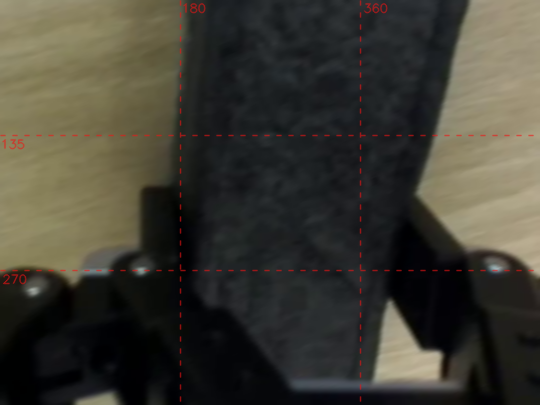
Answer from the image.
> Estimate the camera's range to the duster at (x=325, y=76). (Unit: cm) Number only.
14.0
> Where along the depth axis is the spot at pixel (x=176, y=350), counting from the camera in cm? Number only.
9.4
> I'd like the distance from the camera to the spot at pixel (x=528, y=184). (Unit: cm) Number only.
18.9
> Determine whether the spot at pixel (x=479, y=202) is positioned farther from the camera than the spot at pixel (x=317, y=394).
yep
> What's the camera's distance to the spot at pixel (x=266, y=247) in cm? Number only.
15.5
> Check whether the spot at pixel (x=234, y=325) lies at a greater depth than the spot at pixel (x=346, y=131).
nope
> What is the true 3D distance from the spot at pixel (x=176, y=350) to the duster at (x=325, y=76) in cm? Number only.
6.8
